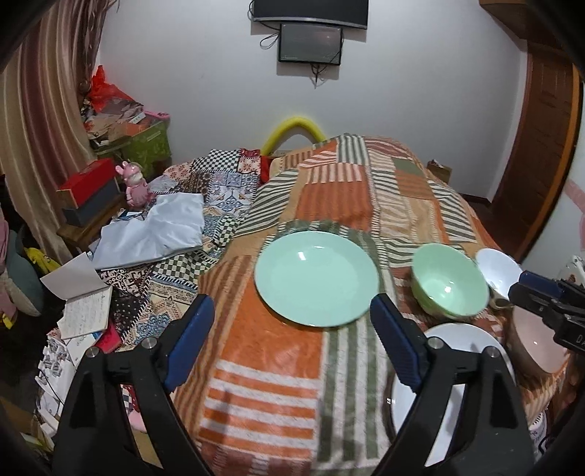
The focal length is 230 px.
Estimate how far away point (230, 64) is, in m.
1.15
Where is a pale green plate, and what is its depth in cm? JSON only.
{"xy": [316, 278], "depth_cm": 33.3}
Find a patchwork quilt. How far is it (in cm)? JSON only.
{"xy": [208, 206], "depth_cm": 78.0}
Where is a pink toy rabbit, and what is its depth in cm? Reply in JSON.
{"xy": [136, 185], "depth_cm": 74.9}
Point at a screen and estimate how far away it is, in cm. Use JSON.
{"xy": [310, 44], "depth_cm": 101.8}
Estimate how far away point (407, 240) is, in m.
0.44
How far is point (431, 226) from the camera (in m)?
0.48
